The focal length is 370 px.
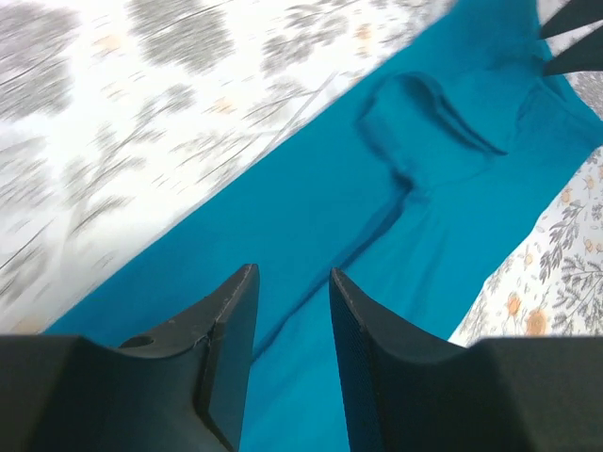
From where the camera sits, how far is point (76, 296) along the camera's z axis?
0.201 metres

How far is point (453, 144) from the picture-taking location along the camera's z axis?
0.308m

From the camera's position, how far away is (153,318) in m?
0.213

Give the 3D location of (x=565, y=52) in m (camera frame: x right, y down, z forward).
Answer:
(0.223, -0.145, 0.299)

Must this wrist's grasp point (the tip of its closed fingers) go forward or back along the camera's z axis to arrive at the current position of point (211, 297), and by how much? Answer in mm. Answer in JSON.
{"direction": "back", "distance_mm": 43}

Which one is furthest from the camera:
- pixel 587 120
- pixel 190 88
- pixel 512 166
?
pixel 587 120

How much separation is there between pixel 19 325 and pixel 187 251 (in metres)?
0.092

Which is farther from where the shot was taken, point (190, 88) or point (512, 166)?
point (512, 166)

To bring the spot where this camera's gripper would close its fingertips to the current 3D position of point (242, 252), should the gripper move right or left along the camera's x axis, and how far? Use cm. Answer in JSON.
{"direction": "left", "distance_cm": 3.2}

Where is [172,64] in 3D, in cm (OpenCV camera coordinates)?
(-7.5, -10.2, 22.6)

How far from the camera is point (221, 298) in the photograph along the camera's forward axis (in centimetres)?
10.4

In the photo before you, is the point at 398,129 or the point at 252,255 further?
the point at 398,129

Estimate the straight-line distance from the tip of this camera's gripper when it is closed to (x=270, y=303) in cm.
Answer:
9.9

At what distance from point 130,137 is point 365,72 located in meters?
0.179

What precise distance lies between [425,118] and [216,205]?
0.601 feet

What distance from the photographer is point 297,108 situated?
259 mm

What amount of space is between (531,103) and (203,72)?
316 mm

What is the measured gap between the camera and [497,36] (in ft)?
1.126

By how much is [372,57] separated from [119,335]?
0.264 m

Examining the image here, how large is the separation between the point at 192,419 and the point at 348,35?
11.33 inches

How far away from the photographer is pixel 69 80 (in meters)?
0.204

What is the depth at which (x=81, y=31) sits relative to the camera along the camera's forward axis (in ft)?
0.679

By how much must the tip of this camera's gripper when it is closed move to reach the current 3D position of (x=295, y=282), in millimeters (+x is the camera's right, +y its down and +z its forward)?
(2, 17, 100)

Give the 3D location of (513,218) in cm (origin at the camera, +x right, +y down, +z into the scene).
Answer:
(20.4, -1.0, 33.9)

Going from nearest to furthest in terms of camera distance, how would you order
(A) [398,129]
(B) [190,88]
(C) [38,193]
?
1. (C) [38,193]
2. (B) [190,88]
3. (A) [398,129]

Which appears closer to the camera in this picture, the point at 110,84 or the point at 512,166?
the point at 110,84

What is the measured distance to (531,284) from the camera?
35.5 cm
